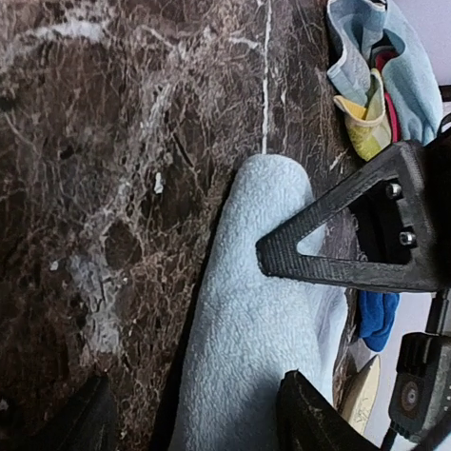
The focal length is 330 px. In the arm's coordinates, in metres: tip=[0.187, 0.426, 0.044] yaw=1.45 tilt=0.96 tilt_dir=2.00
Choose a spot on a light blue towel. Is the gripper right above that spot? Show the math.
Light blue towel: at (362, 20)
Where the gripper would land: (131, 361)
Gap right in the image: about 0.299 m
Gap up in the image: about 0.299 m
Image right, in the arm's axes = (cos(yaw), sin(yaw)) = (cos(1.45), sin(1.45)) = (0.121, 0.993)
Image up, in the arm's axes = (-sin(yaw), cos(yaw)) = (-0.993, 0.121)
Move = gap right * image right + gap up * image up = 0.299 * (0.121, 0.993) + 0.299 * (-0.993, 0.121) = (-0.261, 0.333) m
New position = tip + move = (0.187, 0.426) + (-0.261, 0.333) = (-0.074, 0.759) m
Length of the move = sqrt((-0.261)^2 + 0.333^2) = 0.423 m
Lined up (within 0.02 m)? 0.423 >= 0.02, so no
